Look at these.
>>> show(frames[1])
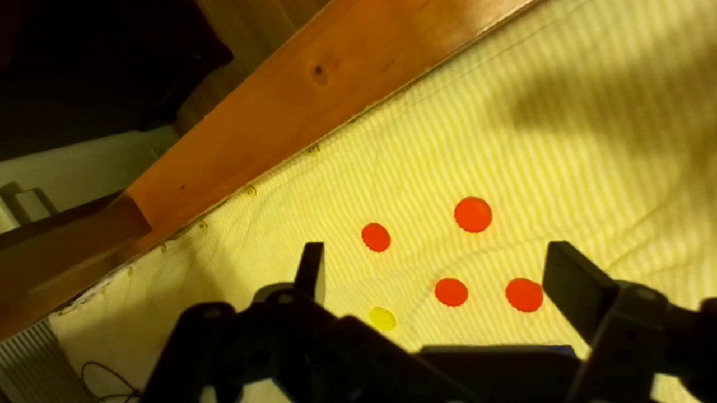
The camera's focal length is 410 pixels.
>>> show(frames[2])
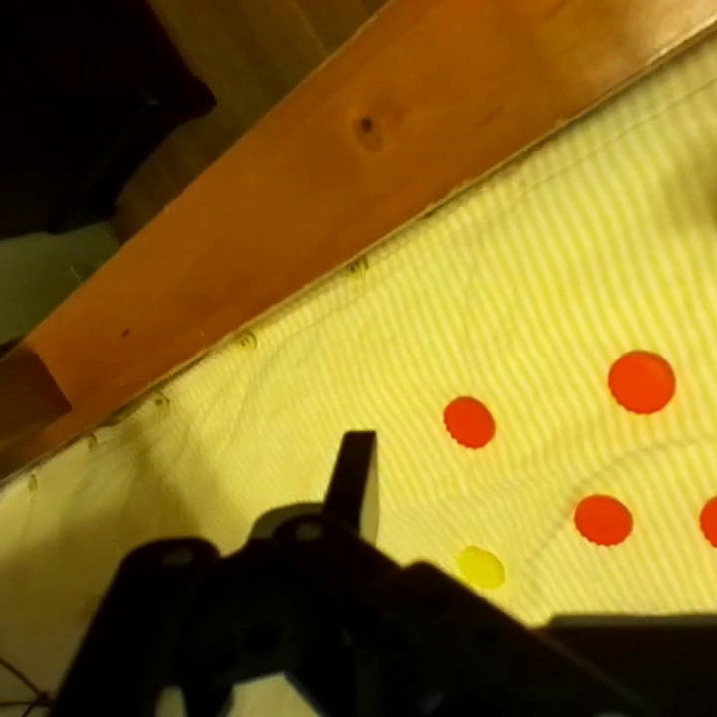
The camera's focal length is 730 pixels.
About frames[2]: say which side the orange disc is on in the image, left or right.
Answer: right
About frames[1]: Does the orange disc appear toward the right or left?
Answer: right
